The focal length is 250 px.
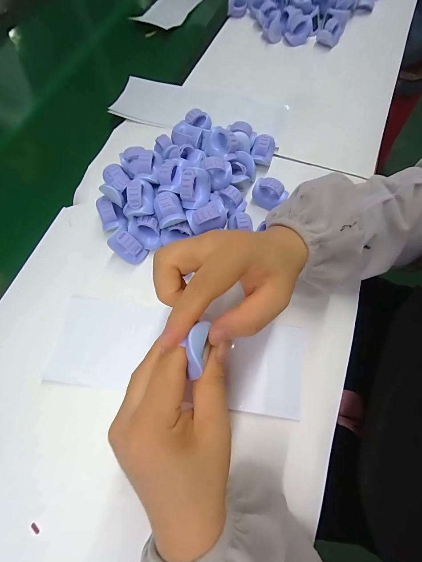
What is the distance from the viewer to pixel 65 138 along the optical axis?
3.471ft

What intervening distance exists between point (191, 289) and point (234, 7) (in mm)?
597

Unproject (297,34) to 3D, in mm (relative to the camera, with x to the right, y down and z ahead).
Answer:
(144, -413, 426)

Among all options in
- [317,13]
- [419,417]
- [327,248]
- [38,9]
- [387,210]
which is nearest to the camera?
[327,248]

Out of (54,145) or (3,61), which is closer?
(3,61)

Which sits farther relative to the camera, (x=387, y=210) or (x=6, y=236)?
(x=6, y=236)

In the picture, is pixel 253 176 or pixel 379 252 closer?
pixel 379 252

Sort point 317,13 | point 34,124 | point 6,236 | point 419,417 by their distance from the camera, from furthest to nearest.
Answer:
point 6,236 > point 34,124 > point 317,13 > point 419,417

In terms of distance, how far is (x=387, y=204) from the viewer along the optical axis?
0.23 meters

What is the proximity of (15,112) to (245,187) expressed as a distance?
1109 millimetres

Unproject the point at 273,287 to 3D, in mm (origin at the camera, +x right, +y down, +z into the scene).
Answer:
(43, 5, 172)

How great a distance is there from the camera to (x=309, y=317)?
26.8 cm

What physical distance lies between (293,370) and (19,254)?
1.54 m

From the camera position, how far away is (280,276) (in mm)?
176

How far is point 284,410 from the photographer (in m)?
0.24

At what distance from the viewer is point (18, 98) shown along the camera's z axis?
2.993ft

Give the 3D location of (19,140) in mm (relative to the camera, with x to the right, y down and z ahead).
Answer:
(-767, -564, 1021)

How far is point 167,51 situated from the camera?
0.53m

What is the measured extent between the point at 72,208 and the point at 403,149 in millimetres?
1718

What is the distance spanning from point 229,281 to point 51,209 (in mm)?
1435

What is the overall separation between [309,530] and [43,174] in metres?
1.43

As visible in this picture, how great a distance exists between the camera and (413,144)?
134.4 centimetres

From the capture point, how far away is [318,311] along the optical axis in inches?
10.57
